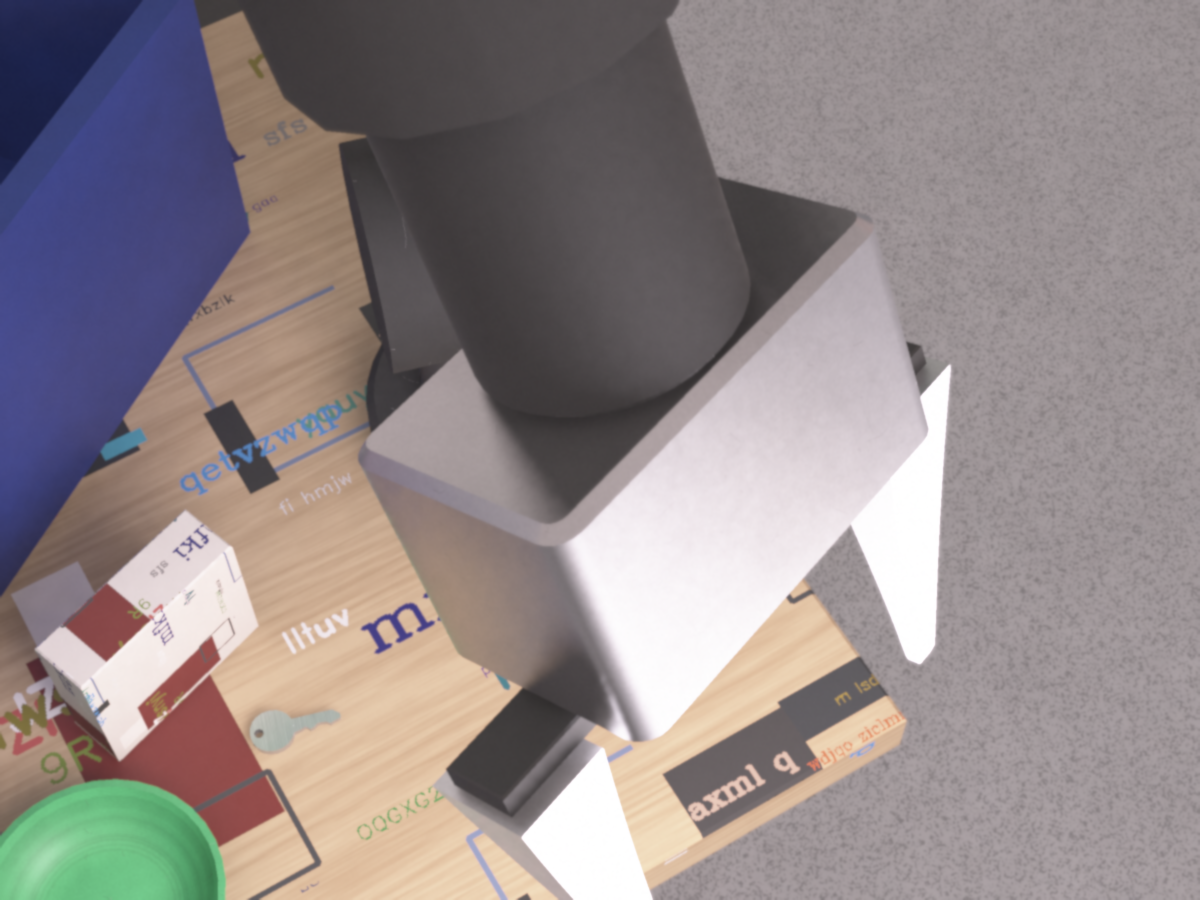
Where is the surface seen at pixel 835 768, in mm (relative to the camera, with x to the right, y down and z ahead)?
(99, 134, 879)

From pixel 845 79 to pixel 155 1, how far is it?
3.635ft

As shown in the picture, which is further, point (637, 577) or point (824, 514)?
point (824, 514)

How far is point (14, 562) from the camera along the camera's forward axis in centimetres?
91.0

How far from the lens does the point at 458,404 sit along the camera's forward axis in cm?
37.7

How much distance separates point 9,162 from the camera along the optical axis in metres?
1.029

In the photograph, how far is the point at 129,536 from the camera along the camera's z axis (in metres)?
0.925

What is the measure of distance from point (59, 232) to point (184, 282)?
4.98 inches

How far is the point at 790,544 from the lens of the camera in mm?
390

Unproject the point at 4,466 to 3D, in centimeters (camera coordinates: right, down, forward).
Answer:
(-24.8, 0.7, 87.0)

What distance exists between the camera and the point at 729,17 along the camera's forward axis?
6.297 ft

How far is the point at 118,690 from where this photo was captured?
833 millimetres

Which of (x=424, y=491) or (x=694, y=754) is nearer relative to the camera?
(x=424, y=491)

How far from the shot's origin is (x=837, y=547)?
1637mm

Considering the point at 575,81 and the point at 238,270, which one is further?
the point at 238,270

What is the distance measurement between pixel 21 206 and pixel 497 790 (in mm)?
495

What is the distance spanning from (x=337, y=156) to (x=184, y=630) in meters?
0.290

